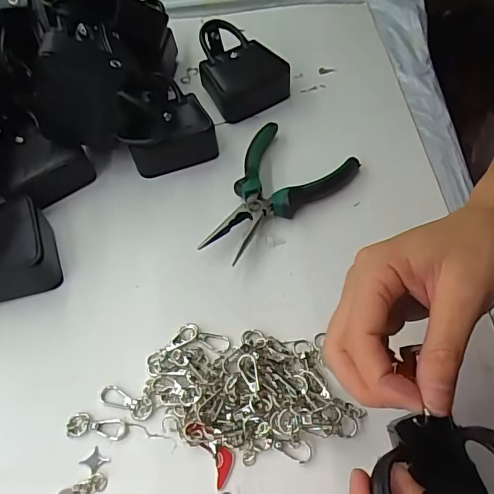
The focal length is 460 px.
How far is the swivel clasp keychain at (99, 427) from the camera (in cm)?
30.2
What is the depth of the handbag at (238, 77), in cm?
46.8
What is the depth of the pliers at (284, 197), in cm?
39.5
